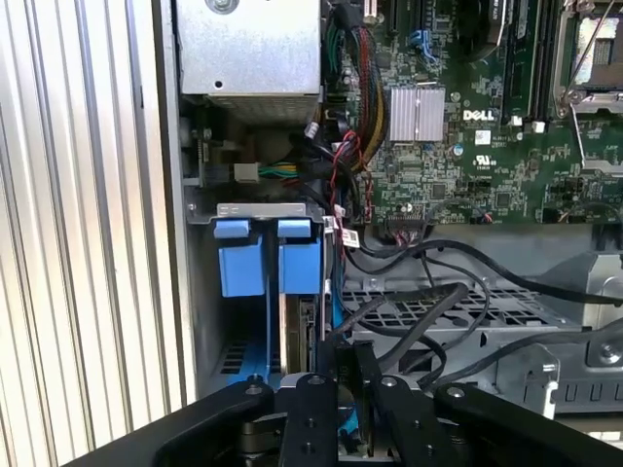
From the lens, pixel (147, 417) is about 37 centimetres away.
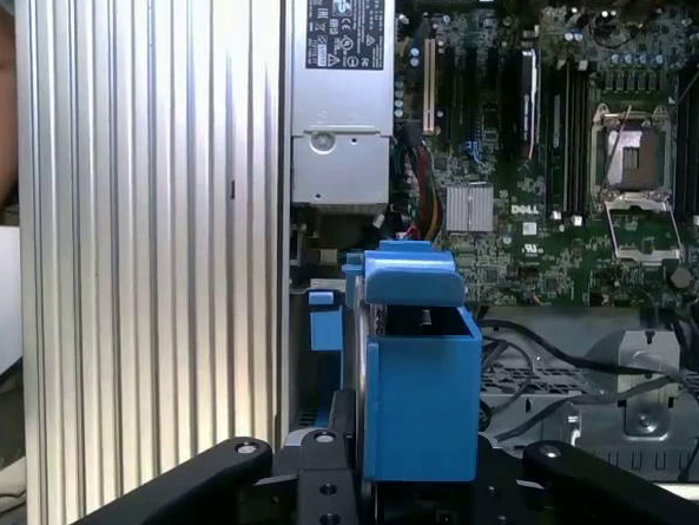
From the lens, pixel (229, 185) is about 46 centimetres away.
